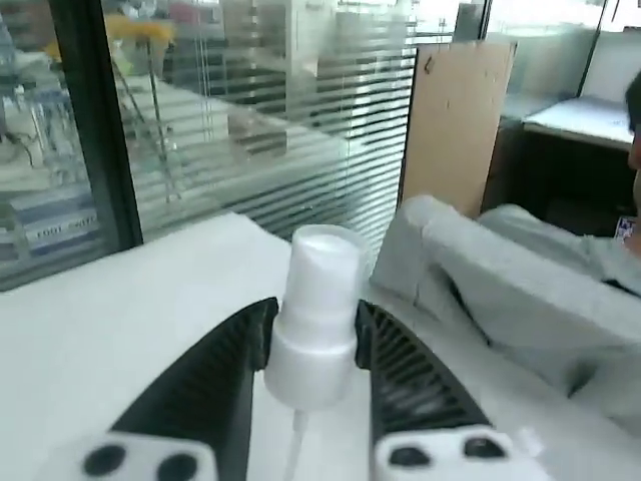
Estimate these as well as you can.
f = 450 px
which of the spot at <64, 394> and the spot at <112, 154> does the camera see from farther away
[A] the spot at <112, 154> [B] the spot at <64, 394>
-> A
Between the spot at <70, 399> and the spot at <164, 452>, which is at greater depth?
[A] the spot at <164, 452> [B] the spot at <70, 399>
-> B
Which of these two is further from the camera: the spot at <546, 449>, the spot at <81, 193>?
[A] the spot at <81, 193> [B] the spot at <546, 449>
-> A
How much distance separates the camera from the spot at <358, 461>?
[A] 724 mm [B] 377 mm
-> B
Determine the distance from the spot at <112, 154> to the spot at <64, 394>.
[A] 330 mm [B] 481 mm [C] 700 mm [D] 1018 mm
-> A
